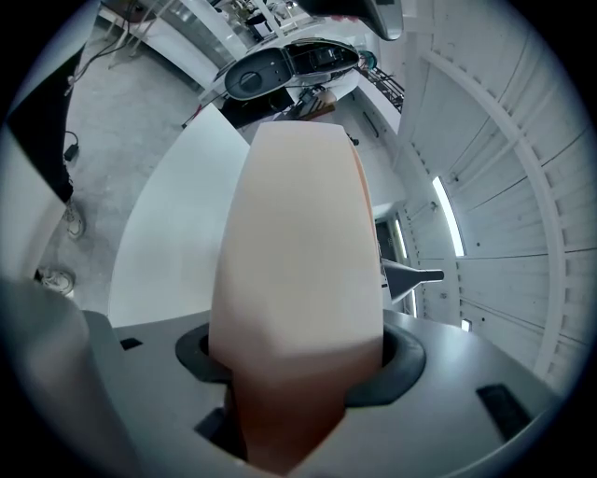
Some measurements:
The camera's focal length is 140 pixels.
### closer one? the spot at pixel (402,131) / the spot at pixel (406,181)
the spot at pixel (402,131)

### closer one? the spot at pixel (396,167) / the spot at pixel (395,296)
the spot at pixel (395,296)

### Estimate how far from the lens the spot at pixel (411,257) is.
roughly 390 cm

### depth of the spot at pixel (405,219)
roughly 413 cm

### Depth of the spot at pixel (400,306) from the viewer?
roughly 430 cm

### In the actual world, the spot at pixel (402,131) is how far from the spot at pixel (406,181)?
roughly 157 cm

### The spot at pixel (396,167) to the spot at pixel (395,296), how far?
roughly 483 cm

